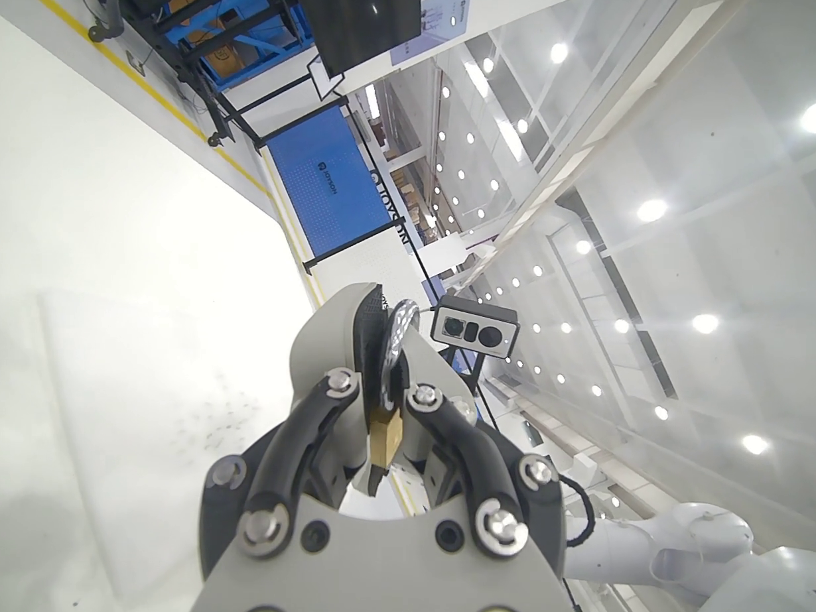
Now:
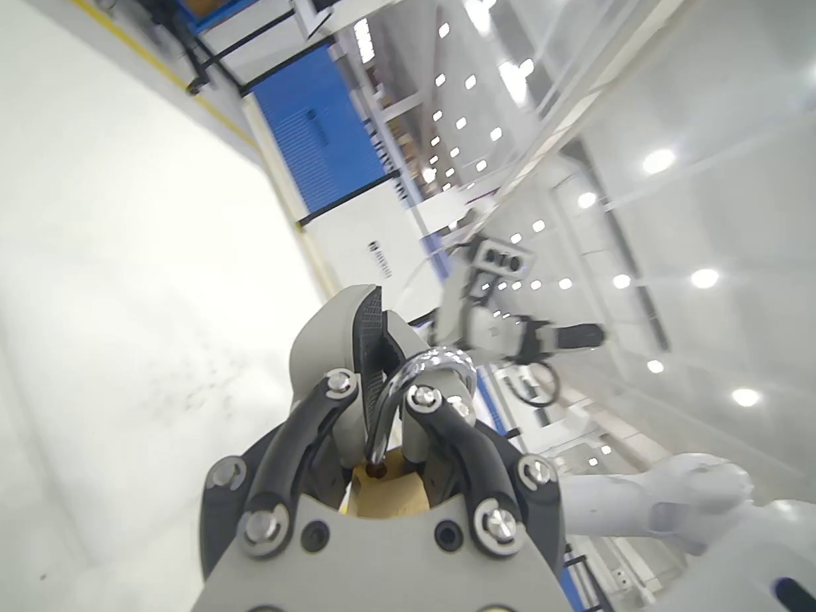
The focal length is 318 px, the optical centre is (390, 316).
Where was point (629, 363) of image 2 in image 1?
[634, 409]
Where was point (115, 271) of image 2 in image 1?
[152, 320]
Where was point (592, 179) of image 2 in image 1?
[587, 227]
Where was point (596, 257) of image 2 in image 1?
[595, 302]
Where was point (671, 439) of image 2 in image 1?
[681, 490]
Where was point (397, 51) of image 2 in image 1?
[402, 109]
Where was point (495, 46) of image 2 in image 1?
[492, 106]
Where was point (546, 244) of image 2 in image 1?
[546, 289]
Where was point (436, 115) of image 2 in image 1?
[437, 167]
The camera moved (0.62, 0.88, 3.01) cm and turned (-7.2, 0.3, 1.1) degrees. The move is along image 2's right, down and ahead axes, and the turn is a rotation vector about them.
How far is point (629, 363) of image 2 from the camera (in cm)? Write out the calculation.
Match in image 1: (634, 409)
Lens distortion: too large to triangulate
Depth by eye ≈ 547.7 cm
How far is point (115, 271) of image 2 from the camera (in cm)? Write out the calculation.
Match in image 1: (152, 320)
Lens distortion: too large to triangulate
Depth by eye ≈ 24.5 cm
